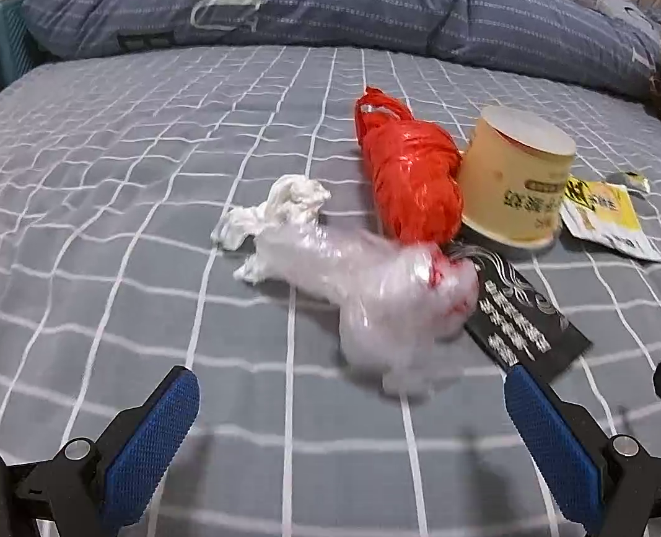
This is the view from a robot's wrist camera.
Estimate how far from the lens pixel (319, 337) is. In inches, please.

Pixel (319, 337) sits about 6.9 inches away.

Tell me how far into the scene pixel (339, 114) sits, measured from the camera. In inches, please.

14.9 inches from the camera.

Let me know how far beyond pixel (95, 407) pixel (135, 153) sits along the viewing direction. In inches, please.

6.4 inches, approximately.

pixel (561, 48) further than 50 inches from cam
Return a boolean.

False

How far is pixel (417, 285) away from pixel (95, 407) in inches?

It comes to 5.7 inches.

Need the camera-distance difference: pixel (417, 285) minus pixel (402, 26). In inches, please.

Estimated -18.2 inches.

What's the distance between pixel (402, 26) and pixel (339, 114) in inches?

The distance is about 15.2 inches.

